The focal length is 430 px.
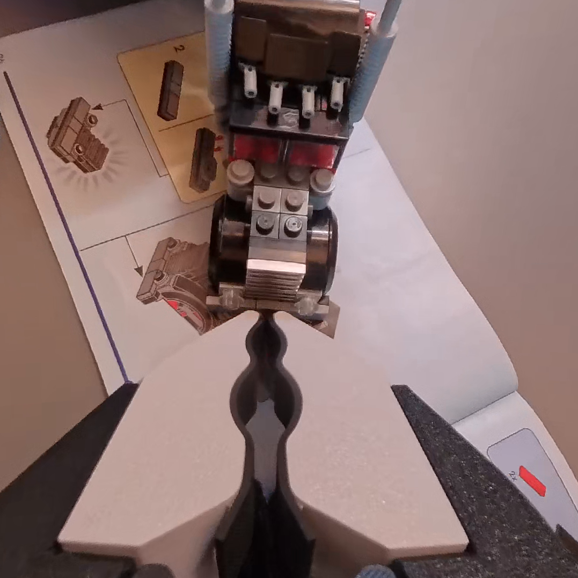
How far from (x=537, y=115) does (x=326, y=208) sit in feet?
0.377

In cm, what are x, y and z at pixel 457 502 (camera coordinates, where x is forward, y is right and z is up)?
(6.8, 2.8, -3.6)

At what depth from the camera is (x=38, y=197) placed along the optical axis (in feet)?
0.499

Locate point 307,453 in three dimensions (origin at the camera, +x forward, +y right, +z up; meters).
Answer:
(0.076, 0.003, -0.031)

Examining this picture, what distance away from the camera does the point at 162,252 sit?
0.151m

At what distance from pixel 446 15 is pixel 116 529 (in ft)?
0.757

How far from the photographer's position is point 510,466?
140 millimetres

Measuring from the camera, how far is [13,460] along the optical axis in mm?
121

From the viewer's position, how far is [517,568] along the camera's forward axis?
0.059 m

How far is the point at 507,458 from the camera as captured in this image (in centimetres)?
14.1

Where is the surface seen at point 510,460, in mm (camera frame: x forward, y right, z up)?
(141, 73, -58)

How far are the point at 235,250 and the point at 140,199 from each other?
0.163 ft

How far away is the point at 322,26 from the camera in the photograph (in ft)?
0.399

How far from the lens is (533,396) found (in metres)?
0.151

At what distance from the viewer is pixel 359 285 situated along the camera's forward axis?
157 mm
